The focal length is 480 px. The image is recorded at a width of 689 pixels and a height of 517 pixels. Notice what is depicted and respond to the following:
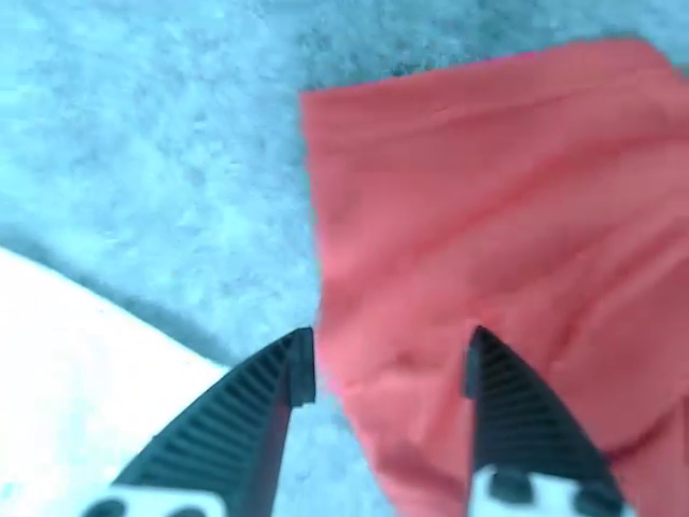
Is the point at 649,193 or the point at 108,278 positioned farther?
the point at 108,278

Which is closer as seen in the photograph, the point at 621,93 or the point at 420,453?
the point at 621,93

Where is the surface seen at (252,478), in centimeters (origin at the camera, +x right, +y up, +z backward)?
(-1.5, -3.8, -8.4)

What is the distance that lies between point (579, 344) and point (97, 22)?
0.183 meters

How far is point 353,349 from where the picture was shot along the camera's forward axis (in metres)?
0.162

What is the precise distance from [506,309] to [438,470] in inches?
2.41

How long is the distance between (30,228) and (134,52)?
0.069m

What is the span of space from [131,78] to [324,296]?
0.303ft

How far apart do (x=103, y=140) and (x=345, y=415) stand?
0.124 m

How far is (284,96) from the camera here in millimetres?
153

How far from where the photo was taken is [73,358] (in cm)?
16.3

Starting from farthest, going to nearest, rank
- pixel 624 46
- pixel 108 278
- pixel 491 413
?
pixel 108 278 > pixel 624 46 > pixel 491 413

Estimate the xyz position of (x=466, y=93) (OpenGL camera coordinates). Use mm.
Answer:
(37, 50, -145)

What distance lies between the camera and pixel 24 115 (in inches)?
6.18

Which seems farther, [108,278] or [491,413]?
[108,278]

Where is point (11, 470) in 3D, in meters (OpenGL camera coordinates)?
(-0.110, -0.070, -0.160)

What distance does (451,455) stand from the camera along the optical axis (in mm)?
168

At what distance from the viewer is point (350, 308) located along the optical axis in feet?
0.523

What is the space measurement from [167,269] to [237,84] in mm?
66

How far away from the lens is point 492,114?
5.71 inches

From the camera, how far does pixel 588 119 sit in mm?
145

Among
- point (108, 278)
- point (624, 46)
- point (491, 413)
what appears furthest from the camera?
point (108, 278)

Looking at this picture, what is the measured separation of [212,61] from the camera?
0.151 metres
